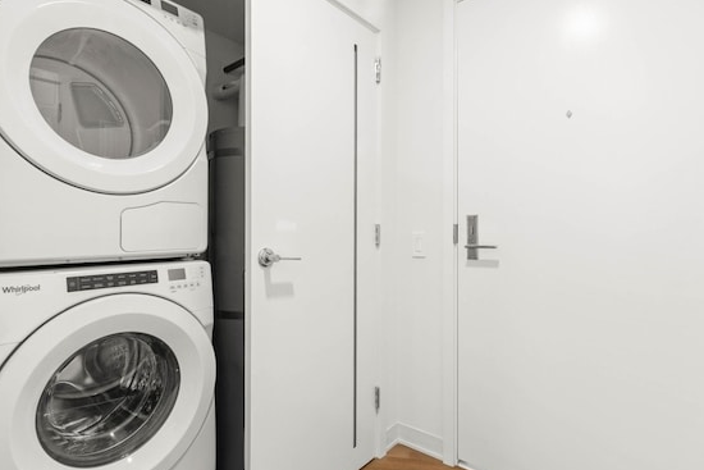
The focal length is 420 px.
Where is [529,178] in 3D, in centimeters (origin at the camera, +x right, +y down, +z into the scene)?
(72, -23, 170)

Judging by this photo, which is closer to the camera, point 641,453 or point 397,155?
point 641,453

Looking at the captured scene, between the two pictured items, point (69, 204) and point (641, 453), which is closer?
point (69, 204)

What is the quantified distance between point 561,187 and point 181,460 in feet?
5.39

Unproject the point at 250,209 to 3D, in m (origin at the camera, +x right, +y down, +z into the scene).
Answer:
(-0.34, -0.09, 1.40)

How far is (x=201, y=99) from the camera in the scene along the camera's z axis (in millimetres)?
1344

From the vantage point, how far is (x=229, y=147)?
1.56m

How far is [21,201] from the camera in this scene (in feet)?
3.22

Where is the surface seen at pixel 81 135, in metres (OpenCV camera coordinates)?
(-0.74, -0.27, 1.15)

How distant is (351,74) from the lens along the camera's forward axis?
1.82m

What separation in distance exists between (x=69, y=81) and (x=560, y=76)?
166 cm

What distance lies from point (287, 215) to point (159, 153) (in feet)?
1.54

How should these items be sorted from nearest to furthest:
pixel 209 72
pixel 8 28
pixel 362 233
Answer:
pixel 8 28
pixel 362 233
pixel 209 72

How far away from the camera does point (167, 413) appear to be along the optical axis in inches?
50.1

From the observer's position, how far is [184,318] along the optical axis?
127 centimetres

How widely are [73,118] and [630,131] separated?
5.85ft

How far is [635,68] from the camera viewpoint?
4.84 feet

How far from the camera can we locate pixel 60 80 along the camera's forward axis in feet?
3.66

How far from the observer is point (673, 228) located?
1.41 m

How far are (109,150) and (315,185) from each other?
707mm

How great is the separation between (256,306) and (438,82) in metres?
1.32

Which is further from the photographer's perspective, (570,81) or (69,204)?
(570,81)

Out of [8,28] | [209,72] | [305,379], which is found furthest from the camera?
[209,72]
